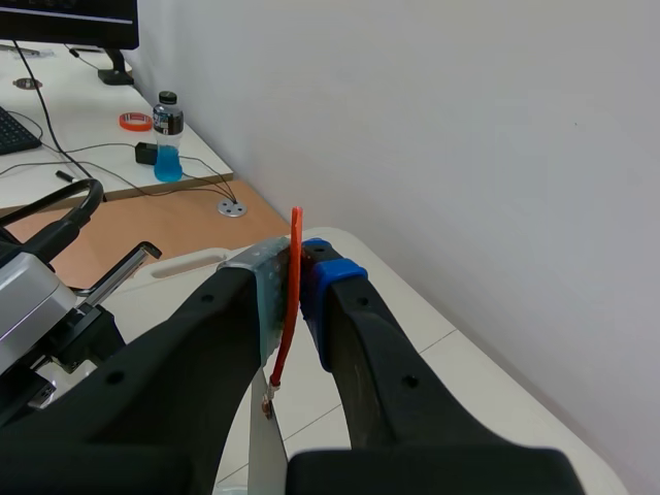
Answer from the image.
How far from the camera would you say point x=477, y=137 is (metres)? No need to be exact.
around 0.61 metres

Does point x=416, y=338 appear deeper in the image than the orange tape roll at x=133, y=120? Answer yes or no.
no

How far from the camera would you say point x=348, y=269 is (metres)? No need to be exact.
around 0.10 metres

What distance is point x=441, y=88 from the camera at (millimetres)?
around 631 millimetres

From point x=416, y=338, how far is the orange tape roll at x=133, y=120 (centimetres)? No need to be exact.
around 112 centimetres

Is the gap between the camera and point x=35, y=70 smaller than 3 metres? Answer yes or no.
yes

